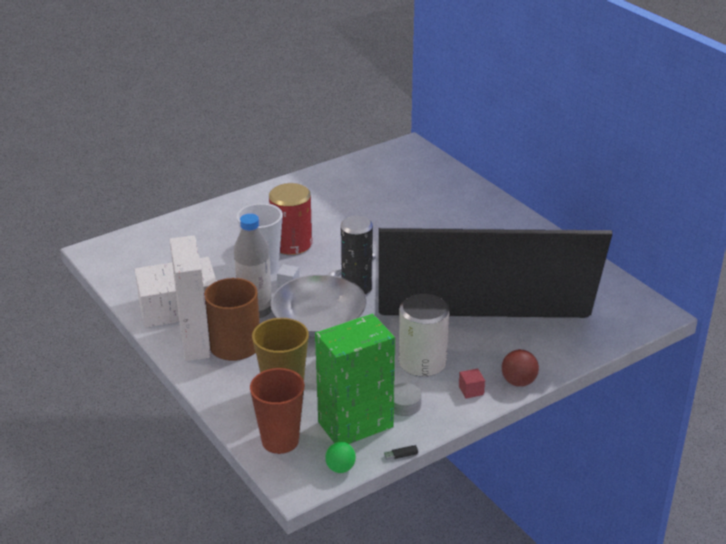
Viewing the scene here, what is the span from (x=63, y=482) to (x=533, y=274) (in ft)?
4.64

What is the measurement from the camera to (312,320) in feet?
6.22

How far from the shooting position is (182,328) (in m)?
1.78

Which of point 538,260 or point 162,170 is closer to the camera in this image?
point 538,260

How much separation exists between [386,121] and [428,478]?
1.81 meters

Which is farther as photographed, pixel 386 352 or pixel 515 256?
pixel 515 256

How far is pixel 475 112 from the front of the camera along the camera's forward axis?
7.332 ft

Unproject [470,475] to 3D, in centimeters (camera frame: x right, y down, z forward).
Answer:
(25.1, 47.6, 271.9)

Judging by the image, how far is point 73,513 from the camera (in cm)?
264.1

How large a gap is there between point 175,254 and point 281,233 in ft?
1.02

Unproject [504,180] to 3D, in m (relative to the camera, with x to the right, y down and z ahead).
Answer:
(0.270, -0.175, 2.228)

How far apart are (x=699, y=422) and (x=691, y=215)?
1188mm

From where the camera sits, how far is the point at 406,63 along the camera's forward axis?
461.1 centimetres

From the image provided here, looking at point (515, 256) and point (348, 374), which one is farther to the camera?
point (515, 256)

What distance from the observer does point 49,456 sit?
2.79 m

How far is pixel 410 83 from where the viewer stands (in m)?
4.46

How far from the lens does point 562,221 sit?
6.952 ft
